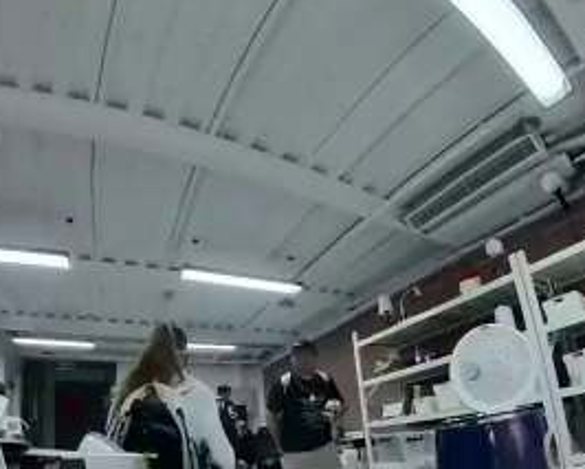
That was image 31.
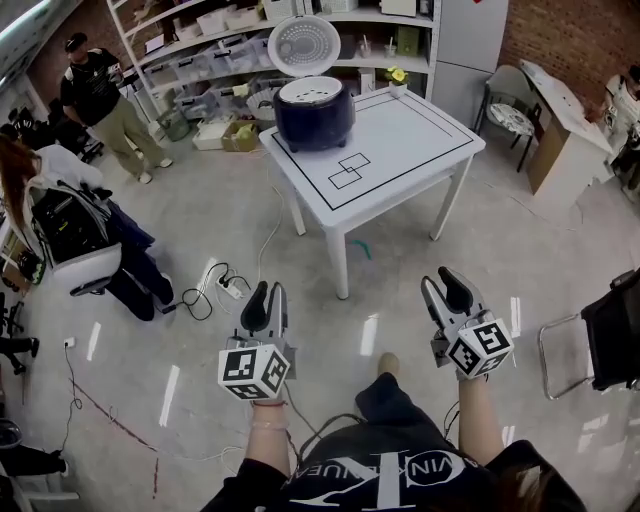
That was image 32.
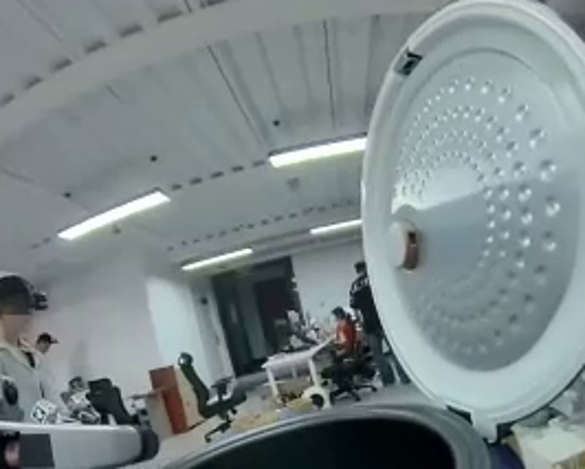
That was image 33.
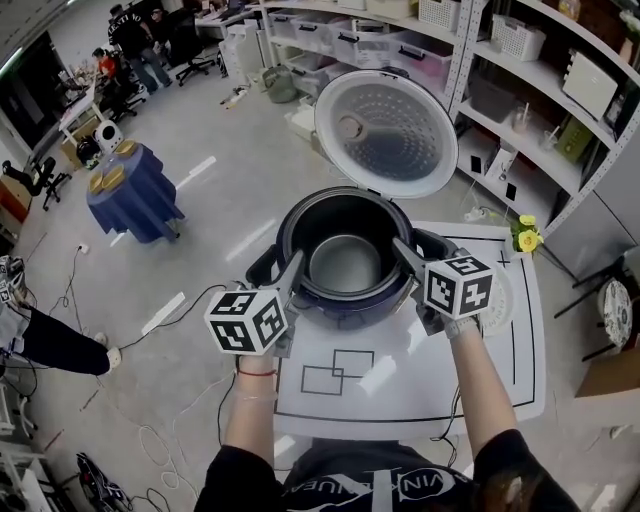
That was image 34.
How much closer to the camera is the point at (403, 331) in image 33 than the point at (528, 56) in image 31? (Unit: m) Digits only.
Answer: 0.98
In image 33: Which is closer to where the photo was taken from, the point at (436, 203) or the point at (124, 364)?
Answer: point at (436, 203)
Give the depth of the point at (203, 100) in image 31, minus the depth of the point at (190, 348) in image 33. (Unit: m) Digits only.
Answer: -3.17
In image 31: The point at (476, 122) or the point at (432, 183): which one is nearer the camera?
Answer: point at (476, 122)
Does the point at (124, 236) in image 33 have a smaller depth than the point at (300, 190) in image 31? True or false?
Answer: False
